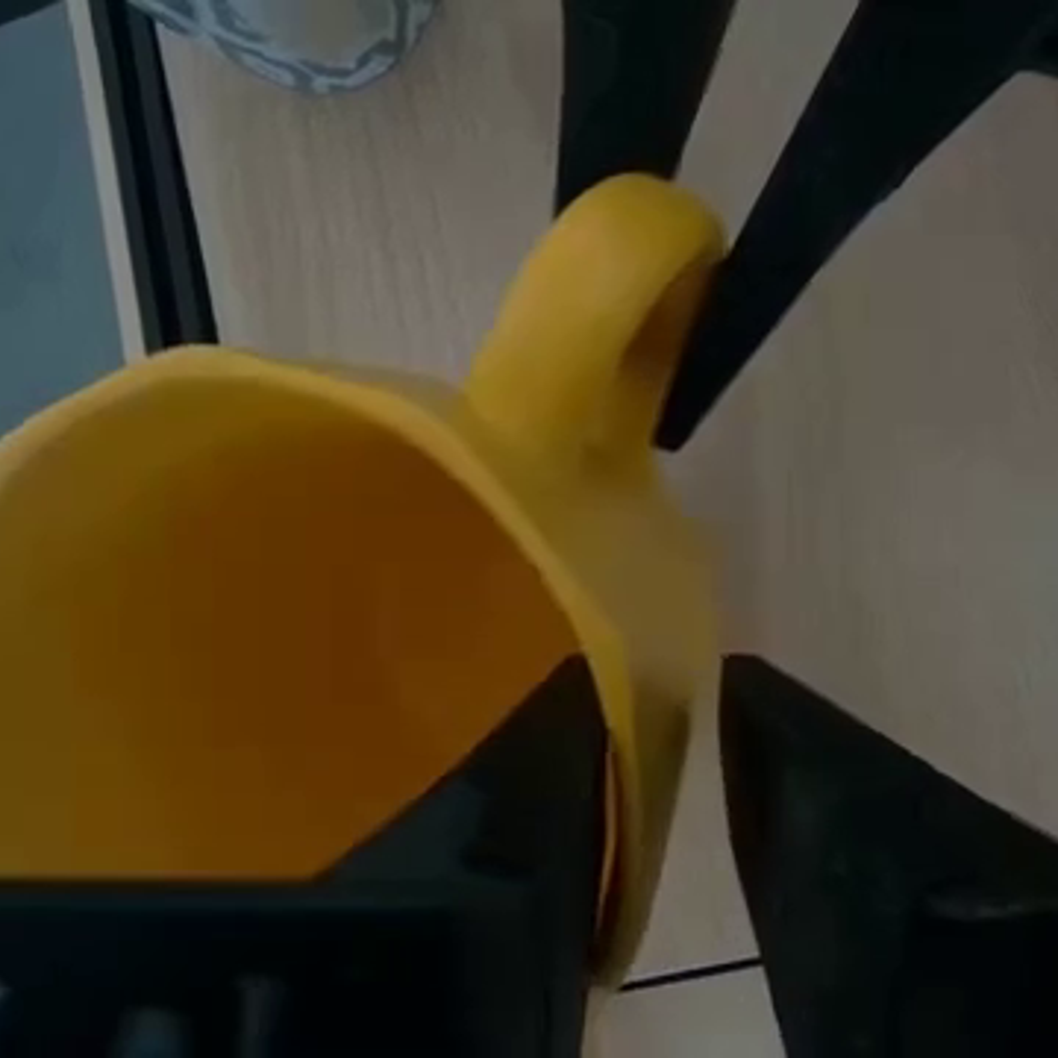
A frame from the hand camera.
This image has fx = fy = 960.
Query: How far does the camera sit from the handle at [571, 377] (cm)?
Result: 9.8 cm
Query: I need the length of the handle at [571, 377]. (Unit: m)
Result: 0.032 m
